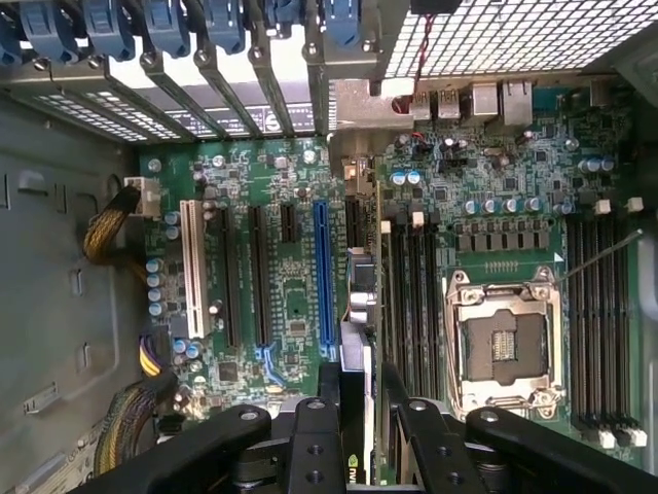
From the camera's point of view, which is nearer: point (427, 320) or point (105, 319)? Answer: Going with point (105, 319).
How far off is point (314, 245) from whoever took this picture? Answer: Maybe 0.261 meters.
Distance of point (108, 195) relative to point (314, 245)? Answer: Around 0.126 meters.
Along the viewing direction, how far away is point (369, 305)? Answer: I'd estimate 0.165 meters.
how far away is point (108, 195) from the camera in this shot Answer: 0.236 meters from the camera.
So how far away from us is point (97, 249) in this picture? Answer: Close to 0.197 meters.
